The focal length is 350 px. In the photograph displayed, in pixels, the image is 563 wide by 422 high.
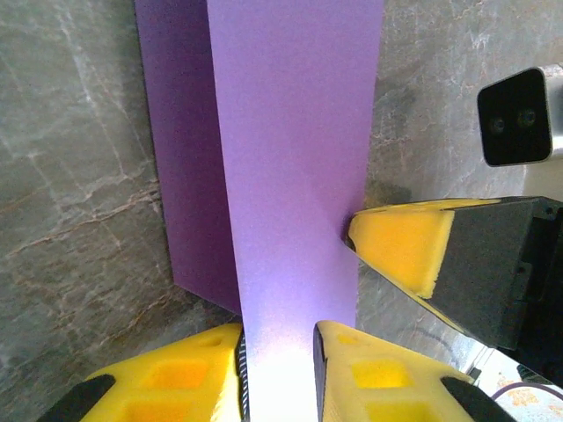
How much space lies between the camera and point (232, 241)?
0.091 m

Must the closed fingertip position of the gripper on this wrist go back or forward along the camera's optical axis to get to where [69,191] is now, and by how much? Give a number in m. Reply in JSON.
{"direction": "back", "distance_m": 0.020}

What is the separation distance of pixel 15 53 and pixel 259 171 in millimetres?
56

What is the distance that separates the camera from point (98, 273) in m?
0.081

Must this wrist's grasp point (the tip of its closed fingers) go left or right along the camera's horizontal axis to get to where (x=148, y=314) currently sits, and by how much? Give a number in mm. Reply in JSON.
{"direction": "left", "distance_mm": 36}

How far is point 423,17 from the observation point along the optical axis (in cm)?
15.9

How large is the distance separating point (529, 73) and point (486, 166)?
14.6 cm

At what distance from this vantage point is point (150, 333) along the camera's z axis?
0.312 ft

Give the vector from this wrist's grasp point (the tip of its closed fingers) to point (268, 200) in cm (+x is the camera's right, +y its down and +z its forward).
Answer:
(-0.4, -3.8, 0.7)

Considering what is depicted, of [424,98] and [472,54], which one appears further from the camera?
[472,54]

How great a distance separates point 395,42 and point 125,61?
118mm

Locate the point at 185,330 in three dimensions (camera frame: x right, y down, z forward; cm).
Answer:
(-2.8, 3.5, 10.3)

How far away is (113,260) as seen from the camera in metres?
0.083

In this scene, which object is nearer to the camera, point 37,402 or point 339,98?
point 37,402

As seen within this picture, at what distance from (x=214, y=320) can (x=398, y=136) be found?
12.1 centimetres

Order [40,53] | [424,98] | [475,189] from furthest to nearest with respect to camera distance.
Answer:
[475,189]
[424,98]
[40,53]

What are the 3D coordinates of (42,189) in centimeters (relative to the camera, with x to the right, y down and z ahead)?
(-4.8, -0.5, 6.9)

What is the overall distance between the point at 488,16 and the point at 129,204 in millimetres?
245

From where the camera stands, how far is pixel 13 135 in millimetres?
64

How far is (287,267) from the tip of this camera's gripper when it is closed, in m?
0.027

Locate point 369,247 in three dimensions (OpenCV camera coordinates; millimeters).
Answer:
(37, 14, 139)

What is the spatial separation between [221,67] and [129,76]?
0.80 inches

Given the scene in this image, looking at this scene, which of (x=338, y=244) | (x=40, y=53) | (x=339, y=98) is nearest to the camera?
(x=40, y=53)

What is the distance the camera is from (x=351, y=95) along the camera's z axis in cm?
12.9

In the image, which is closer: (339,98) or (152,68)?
(152,68)

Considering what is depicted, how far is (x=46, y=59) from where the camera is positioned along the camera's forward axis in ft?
0.214

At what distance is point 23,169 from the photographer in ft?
0.218
